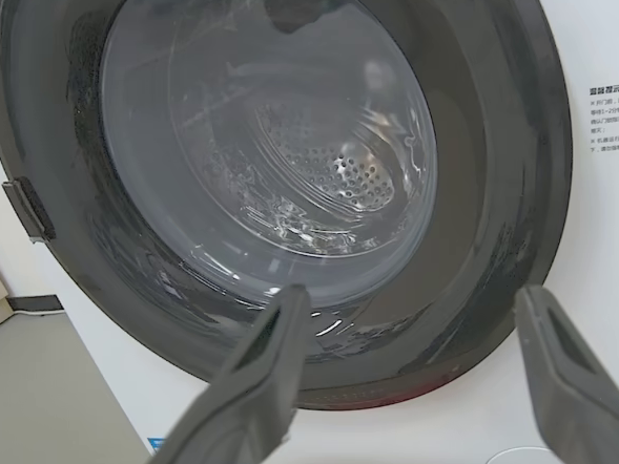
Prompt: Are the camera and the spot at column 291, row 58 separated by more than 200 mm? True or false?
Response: True.

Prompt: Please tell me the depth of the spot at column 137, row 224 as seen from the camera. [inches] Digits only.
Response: 20.0

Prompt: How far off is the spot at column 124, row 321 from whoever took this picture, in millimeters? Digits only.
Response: 538

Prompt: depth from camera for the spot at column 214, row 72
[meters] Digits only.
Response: 0.429

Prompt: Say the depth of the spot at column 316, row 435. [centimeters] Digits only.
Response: 53.5

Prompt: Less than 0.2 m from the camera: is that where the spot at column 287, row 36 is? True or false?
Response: False.

